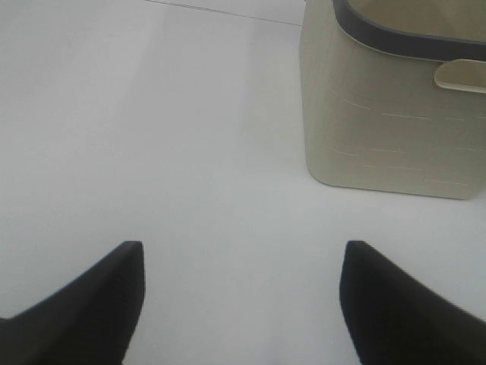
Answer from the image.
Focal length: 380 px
[request] Which ways, and how much each, should the gripper shift so its fingertips land on the beige bin at (395, 106)? [millimeters] Return JSON. Count left and up and forward as positive.
[reply] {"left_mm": -144, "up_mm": 1, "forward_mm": 244}
